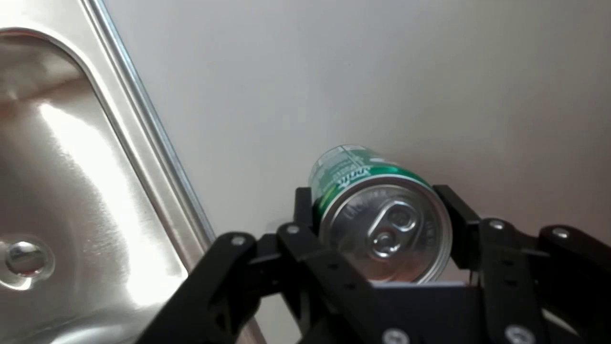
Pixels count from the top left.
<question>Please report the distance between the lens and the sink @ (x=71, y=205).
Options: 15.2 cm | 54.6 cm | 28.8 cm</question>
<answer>28.8 cm</answer>
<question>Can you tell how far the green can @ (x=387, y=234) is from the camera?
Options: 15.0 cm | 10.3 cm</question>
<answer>15.0 cm</answer>
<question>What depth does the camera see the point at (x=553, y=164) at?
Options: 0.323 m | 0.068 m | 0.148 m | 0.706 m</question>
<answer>0.323 m</answer>
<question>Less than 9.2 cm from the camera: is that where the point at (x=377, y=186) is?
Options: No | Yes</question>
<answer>No</answer>
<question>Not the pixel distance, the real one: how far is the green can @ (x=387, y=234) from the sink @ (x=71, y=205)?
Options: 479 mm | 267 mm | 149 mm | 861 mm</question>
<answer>267 mm</answer>
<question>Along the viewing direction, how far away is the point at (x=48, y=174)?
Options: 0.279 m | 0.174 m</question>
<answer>0.279 m</answer>
